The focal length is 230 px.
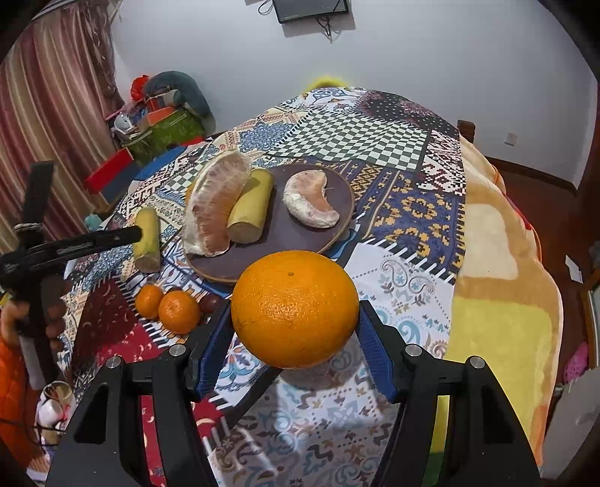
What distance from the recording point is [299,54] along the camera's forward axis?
1018 millimetres

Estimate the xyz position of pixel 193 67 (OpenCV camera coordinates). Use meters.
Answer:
(-0.719, -1.309, 1.174)

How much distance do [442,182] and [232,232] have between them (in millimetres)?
260

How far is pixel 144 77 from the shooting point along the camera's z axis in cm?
122.3

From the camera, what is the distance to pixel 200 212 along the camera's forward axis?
0.215 m

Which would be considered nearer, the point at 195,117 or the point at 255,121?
the point at 255,121

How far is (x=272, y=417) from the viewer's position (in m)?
0.115

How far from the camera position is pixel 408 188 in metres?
0.252

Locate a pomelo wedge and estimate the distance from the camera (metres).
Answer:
(311, 204), 0.226 metres

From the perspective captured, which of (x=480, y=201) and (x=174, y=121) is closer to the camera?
(x=480, y=201)

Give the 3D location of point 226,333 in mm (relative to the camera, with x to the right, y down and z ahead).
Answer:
(-30, 39, 99)

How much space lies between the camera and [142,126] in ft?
3.946

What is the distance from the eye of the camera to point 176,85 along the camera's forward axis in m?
1.178

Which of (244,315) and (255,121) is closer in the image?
(244,315)

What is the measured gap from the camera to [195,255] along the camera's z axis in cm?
23.2

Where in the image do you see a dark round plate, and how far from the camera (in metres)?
(300, 227), 0.231 metres

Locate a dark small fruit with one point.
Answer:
(210,303)

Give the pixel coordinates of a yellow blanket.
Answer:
(498,285)

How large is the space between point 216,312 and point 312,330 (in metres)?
0.045

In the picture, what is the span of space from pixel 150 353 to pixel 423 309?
227 mm

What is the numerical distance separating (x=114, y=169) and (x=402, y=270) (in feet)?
4.156
